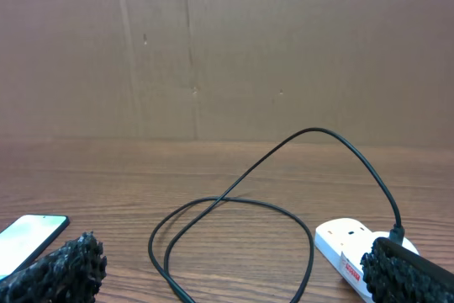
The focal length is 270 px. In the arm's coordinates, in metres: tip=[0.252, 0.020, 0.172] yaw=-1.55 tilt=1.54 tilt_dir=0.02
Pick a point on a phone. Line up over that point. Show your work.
Phone: pixel (8, 253)
Going straight down, the gripper lands: below the image
Error right in the image ~ -0.288 m
Error up in the image ~ 0.170 m
Image right, in the arm's axes = (cos(yaw), sin(yaw)) = (cos(-1.55), sin(-1.55)) = (0.021, -1.000)
Image up, in the arm's axes = (-sin(yaw), cos(yaw)) = (1.000, 0.021)
Move = error right * image right + error up * image up = -0.288 * (0.021, -1.000) + 0.170 * (1.000, 0.021) = (0.164, 0.292) m
New position = tip + move = (0.252, 0.020) + (0.164, 0.292) = (0.416, 0.312) m
Distance to move = sqrt(0.164**2 + 0.292**2) = 0.335 m
Lined up before moving (within 0.02 m)? 0.335 >= 0.02, so no
